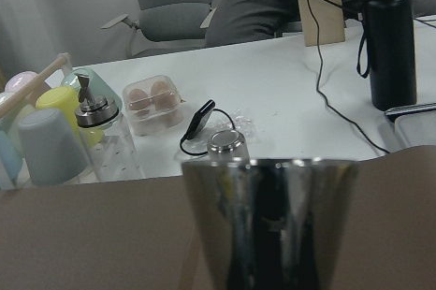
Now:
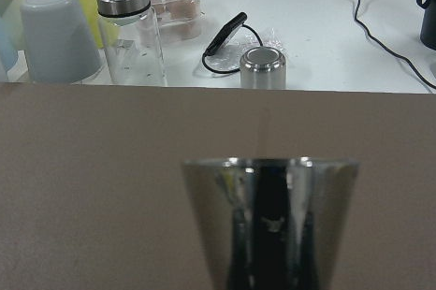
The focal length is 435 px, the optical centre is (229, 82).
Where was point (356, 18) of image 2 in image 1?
[318, 88]
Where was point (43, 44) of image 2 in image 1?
[37, 154]
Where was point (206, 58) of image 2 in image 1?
[184, 143]
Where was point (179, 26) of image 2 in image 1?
[162, 116]
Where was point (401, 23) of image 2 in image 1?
[357, 89]
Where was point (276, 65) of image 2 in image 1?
[237, 145]
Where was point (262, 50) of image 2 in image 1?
[225, 132]
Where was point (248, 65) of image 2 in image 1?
[213, 149]
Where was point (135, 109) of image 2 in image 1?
[105, 202]
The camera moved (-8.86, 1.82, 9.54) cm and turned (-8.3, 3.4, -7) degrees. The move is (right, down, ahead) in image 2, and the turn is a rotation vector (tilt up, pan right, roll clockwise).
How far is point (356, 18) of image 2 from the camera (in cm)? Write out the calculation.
Match in image 1: (318, 88)
Lens distortion: small
Without the rotation = (318, 88) rotated by (8.3, -3.4, 7) degrees = (294, 34)
Parallax in x = 294 - 356 = -62 px
Pixels from centre = 294 - 229 = 65 px
Depth = (focal length · move right - pixels from centre · move ahead) / parallax = (435 · (-8.86) - 65 · 9.54) / (-62) = (-3854.1 - 620.1) / (-62) = -4474.2 / (-62) = 72.2 cm
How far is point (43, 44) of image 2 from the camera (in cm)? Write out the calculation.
Match in image 1: (37, 154)
Lens distortion: small
Without the rotation = (37, 154) rotated by (8.3, -3.4, 7) degrees = (4, 66)
Parallax in x = 4 - 43 = -39 px
Pixels from centre = 4 - 229 = -225 px
Depth = (focal length · move right - pixels from centre · move ahead) / parallax = (435 · (-8.86) - (-225) · 9.54) / (-39) = (-3854.1 - (-2146.5)) / (-39) = -1707.6 / (-39) = 43.8 cm
